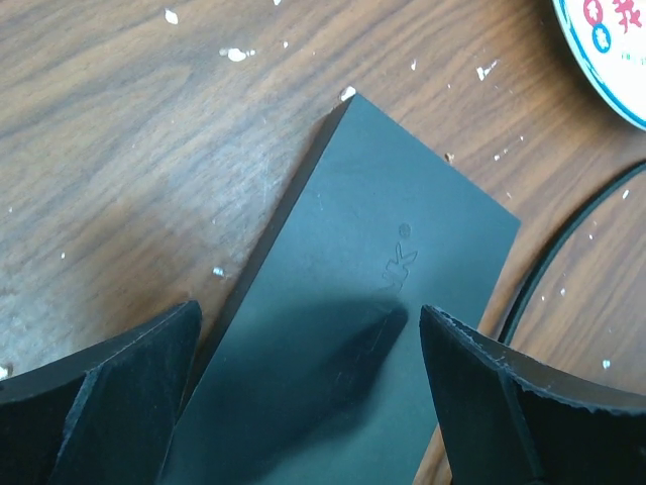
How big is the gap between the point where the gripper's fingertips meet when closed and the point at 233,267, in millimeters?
35

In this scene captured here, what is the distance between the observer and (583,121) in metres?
0.235

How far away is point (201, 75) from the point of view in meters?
0.152

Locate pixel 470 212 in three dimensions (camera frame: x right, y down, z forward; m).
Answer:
(0.061, -0.014, 0.170)

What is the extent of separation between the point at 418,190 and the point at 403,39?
0.263ft

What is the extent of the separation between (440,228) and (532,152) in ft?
0.324

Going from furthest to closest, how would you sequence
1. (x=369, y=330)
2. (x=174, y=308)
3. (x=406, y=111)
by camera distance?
1. (x=406, y=111)
2. (x=369, y=330)
3. (x=174, y=308)

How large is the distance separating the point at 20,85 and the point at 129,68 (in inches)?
1.36

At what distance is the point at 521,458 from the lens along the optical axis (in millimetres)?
73

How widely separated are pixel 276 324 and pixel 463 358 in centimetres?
6.5

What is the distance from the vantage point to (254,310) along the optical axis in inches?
5.36

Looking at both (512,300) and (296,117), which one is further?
(512,300)

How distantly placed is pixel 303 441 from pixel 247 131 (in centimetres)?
12.0

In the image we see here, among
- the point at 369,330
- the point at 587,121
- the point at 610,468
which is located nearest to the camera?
the point at 610,468

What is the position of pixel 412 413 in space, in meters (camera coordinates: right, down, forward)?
(0.033, 0.068, 0.158)

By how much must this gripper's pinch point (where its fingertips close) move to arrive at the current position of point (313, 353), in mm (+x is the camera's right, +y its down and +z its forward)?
(2, 14, -6)

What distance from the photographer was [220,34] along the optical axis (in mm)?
154

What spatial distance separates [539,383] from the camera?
0.076 metres

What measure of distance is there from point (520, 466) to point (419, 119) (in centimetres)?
15.6

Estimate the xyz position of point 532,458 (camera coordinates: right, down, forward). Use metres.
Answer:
(0.036, 0.038, 0.070)

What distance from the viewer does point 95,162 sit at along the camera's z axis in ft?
0.455

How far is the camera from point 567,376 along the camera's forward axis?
82 millimetres

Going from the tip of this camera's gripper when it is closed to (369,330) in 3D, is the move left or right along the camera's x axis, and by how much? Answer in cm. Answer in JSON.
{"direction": "right", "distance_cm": 2.4}

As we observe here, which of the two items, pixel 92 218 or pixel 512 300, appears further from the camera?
pixel 512 300

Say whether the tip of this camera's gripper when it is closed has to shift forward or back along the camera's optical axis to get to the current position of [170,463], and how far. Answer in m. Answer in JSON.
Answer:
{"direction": "back", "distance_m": 0.024}

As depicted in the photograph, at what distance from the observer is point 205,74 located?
152mm
